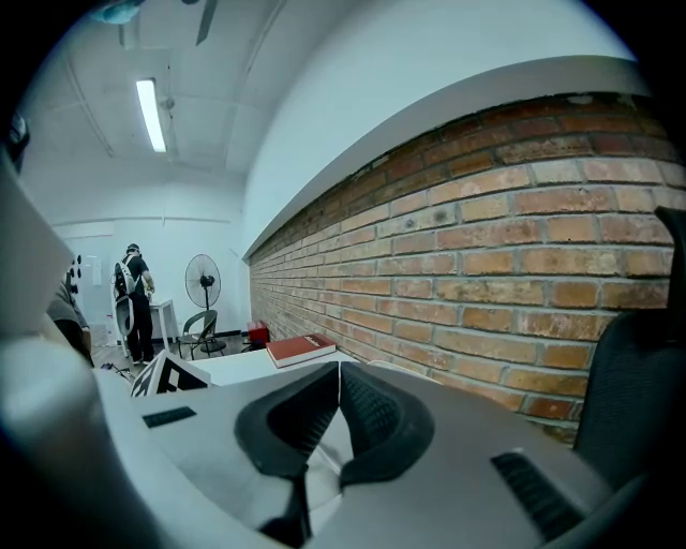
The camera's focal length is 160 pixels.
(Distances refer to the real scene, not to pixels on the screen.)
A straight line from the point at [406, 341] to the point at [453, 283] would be 20 cm long.
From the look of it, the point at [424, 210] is 37 cm from the camera.
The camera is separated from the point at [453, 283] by 32 cm.
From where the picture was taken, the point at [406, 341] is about 41 cm away.
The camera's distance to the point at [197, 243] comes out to 210 cm.
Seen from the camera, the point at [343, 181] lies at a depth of 61 cm.
